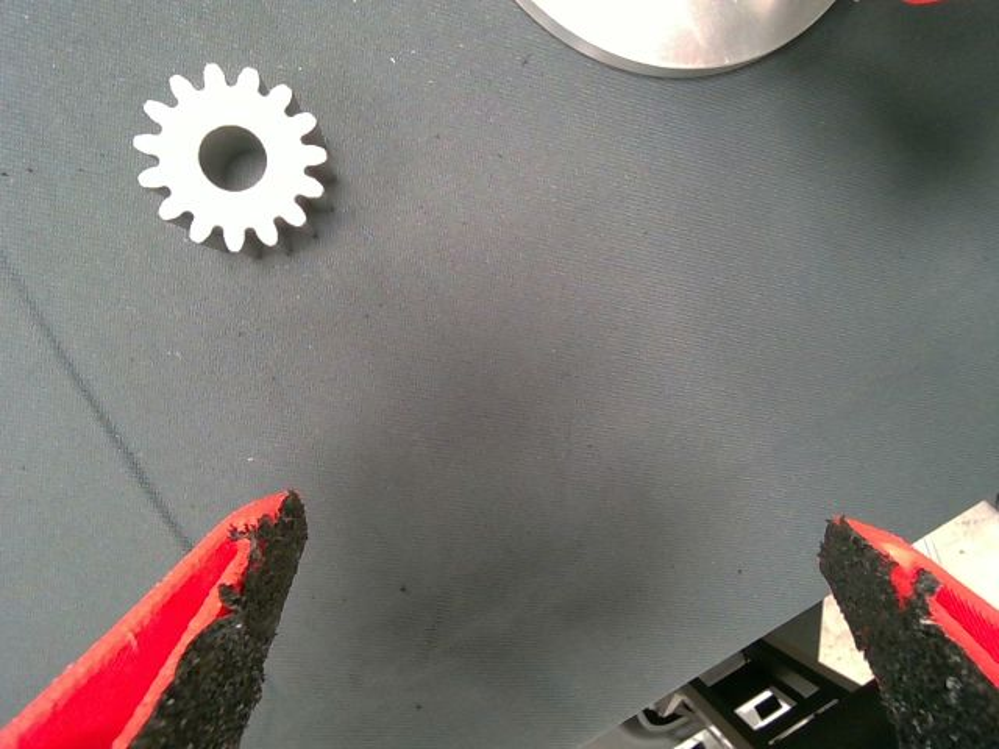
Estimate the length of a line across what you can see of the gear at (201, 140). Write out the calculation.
Actual size ≈ 3.9 cm
Opposite edges: (144, 106), (299, 199)
Apparent size = √((299 - 144)² + (199 - 106)²) = 181 px
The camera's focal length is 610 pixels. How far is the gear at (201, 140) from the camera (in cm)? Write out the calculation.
Depth = focal length · actual size / apparent size = 610 · 3.9 / 181 = 13.1 cm
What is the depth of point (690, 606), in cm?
20.3
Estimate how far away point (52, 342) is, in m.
0.155
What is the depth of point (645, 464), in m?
0.194
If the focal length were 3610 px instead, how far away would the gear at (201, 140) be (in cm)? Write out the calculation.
Depth = focal length · actual size / apparent size = 3610 · 3.9 / 181 = 77.8 cm
